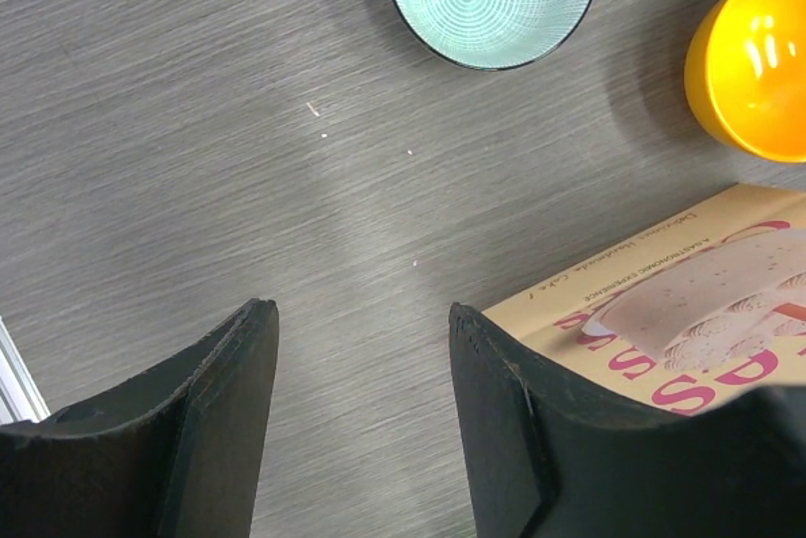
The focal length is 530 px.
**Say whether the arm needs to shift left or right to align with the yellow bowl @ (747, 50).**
right

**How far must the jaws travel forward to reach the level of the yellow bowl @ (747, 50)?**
about 21.6 cm

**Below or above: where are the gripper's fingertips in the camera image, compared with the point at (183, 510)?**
above

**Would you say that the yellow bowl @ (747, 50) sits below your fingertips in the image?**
no

